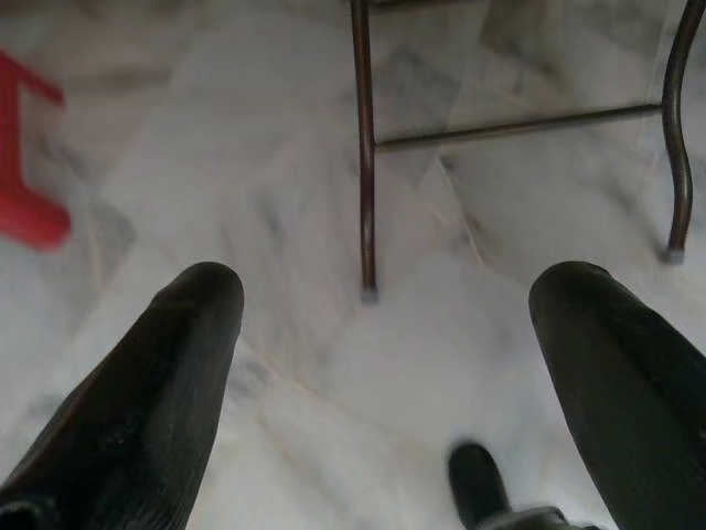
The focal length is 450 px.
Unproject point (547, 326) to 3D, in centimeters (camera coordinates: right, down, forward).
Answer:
(4.2, 1.4, 9.6)

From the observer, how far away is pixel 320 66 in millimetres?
865

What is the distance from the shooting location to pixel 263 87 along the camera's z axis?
0.861m

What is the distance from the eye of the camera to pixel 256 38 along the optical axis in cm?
89.3

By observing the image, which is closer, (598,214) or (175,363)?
(175,363)

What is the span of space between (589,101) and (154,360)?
0.928m

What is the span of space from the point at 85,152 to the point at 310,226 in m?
0.484

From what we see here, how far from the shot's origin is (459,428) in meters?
0.628

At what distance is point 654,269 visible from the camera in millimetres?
680

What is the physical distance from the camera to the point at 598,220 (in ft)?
2.336

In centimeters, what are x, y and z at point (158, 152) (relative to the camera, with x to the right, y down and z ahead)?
(-37.4, -20.4, 84.2)

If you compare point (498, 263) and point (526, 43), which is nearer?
point (498, 263)

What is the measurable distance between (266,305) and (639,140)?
2.277 feet

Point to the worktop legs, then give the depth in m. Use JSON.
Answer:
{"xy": [364, 166], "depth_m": 0.627}

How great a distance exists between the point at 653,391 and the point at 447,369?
0.613m

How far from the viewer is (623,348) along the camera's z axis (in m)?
0.071

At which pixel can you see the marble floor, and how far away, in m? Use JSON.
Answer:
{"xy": [277, 166], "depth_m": 0.804}

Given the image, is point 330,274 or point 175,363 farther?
point 330,274

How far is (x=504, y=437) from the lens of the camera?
620 millimetres
